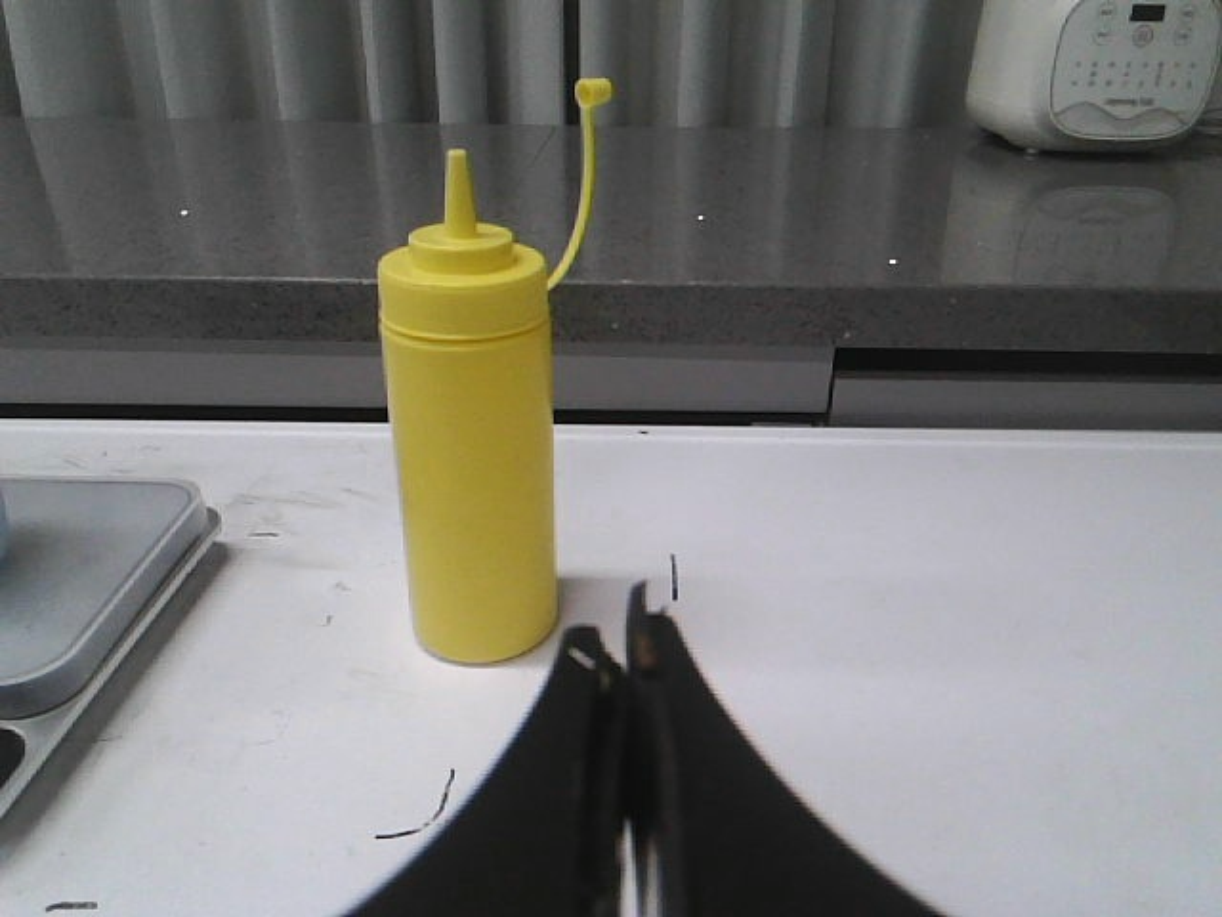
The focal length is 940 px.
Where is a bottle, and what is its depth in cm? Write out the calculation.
Location: (470, 459)
Edges: (383, 356), (552, 373)
Size in pixels = sqrt((552 - 383)**2 + (373 - 356)**2) = 170 px
True size ~ 6.2 cm
Distance = focal length * true size / size in pixels = 940 * 6.2 / 170 = 34.3 cm
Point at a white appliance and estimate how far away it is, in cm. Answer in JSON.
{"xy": [1098, 67], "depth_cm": 83.1}
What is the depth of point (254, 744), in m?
0.352
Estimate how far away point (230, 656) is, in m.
0.396
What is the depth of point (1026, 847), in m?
0.310
